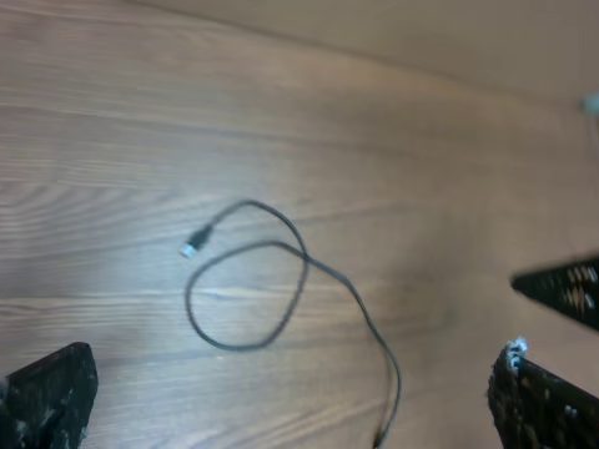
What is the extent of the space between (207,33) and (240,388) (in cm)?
47.8

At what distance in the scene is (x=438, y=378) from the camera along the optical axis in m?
0.624

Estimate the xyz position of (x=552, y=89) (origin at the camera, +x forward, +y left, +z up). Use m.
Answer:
(0.838, -0.526, 0.282)

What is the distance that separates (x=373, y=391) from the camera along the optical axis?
0.572m

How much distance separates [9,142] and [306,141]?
0.367 metres

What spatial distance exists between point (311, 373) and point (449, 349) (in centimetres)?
24.9

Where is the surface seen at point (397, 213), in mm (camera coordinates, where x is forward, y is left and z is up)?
(650, -157, 17)

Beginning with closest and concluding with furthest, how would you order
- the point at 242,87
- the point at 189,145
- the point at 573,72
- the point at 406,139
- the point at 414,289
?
the point at 189,145, the point at 242,87, the point at 414,289, the point at 406,139, the point at 573,72

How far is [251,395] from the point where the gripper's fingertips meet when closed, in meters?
0.444

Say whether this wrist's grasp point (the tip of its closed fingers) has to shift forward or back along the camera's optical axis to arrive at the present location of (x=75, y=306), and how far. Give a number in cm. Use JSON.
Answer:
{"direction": "forward", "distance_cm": 34.0}

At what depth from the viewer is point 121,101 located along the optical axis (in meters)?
0.498

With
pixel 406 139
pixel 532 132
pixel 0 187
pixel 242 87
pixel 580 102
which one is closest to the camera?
pixel 0 187

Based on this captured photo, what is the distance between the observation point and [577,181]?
884 mm

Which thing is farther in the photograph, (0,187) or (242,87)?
(242,87)

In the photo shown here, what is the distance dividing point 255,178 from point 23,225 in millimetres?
274

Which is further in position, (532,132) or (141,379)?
(532,132)

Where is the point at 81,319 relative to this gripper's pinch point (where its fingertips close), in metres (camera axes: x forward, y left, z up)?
(0.340, 0.235, -0.069)

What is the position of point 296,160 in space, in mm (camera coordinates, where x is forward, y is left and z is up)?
(588, 5, 93)

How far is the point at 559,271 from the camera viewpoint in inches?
13.46

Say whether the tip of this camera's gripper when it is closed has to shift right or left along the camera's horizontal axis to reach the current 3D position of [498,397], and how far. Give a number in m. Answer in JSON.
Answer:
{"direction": "right", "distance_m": 0.047}

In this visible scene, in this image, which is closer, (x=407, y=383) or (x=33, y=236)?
(x=33, y=236)

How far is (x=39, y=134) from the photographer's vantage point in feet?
1.481

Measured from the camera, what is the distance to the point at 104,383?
0.433 m

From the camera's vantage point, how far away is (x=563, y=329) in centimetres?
77.0

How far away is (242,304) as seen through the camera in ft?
1.687

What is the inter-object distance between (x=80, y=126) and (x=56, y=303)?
0.669 ft

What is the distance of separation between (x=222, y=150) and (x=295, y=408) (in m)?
0.350
